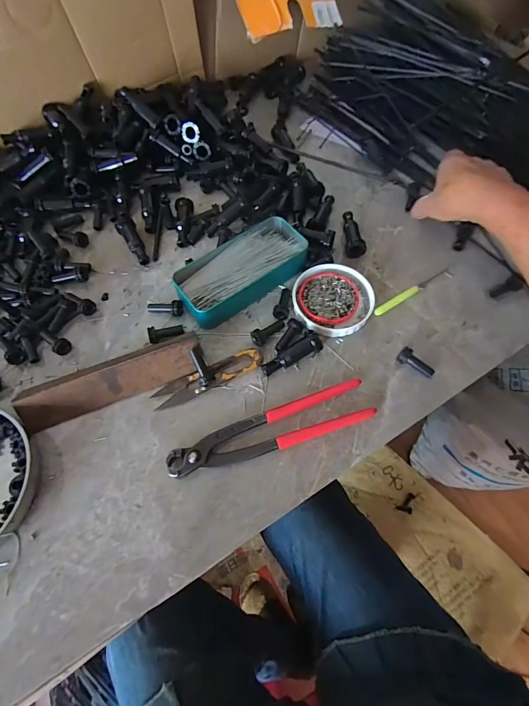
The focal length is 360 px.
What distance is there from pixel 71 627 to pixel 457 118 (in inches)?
29.48

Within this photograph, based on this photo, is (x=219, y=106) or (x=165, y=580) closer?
(x=165, y=580)

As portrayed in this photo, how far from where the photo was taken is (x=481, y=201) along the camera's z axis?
348 millimetres

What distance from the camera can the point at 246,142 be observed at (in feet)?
1.692

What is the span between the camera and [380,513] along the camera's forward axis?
1043 millimetres

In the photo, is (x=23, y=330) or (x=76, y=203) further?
(x=76, y=203)

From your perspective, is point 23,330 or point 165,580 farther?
point 23,330

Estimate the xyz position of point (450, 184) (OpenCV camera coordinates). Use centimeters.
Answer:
(19.8, -18.0, 38.3)

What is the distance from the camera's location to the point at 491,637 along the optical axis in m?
0.921

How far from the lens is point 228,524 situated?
1.024ft

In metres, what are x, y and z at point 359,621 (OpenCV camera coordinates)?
(0.113, 0.321, 0.428)

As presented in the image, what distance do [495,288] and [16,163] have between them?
2.113 ft

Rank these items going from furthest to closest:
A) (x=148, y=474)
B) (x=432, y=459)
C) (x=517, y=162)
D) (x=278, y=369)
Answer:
(x=432, y=459) > (x=517, y=162) > (x=278, y=369) > (x=148, y=474)

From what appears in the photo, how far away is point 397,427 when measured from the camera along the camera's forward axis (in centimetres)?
34.9

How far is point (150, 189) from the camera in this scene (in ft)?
1.597

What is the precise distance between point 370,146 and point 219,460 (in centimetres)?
49.2

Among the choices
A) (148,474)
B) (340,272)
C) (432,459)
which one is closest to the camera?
(148,474)

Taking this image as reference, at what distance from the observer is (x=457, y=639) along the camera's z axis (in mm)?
406

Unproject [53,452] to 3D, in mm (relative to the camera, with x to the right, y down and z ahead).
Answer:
(-203, 96, 344)

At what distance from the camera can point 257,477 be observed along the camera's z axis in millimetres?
328

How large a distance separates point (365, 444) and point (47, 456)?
0.302 m

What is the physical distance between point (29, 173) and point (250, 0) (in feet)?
1.287

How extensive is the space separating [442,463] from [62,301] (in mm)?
1010
